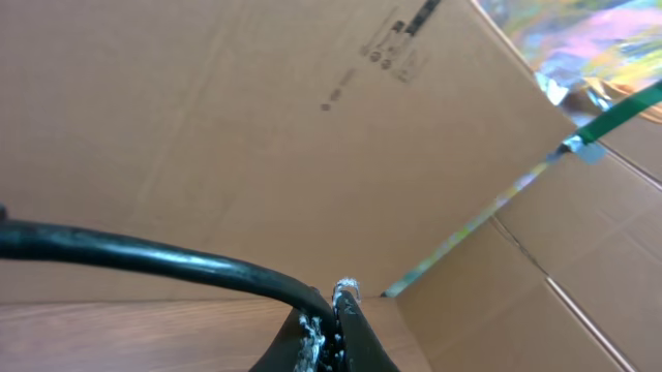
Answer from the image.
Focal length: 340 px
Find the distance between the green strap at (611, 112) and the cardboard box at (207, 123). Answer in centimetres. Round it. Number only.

95

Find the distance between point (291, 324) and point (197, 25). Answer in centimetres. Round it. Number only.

39

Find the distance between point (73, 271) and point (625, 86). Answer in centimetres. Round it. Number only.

124

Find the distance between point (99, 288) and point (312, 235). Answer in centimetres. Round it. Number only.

41

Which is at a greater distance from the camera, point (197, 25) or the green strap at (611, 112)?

green strap at (611, 112)

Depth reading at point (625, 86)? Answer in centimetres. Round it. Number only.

82

